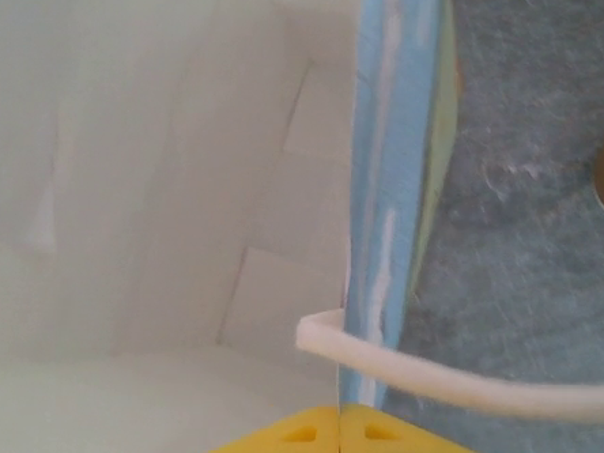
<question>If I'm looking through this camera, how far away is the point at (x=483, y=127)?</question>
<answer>approx. 351 mm</answer>
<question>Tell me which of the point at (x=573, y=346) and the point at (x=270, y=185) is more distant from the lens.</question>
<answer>the point at (x=270, y=185)</answer>
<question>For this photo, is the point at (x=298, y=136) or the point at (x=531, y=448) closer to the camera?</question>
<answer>the point at (x=531, y=448)</answer>
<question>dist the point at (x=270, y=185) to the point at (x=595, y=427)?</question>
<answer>approx. 254 mm</answer>
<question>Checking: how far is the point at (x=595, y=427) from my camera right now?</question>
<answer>approx. 304 mm</answer>
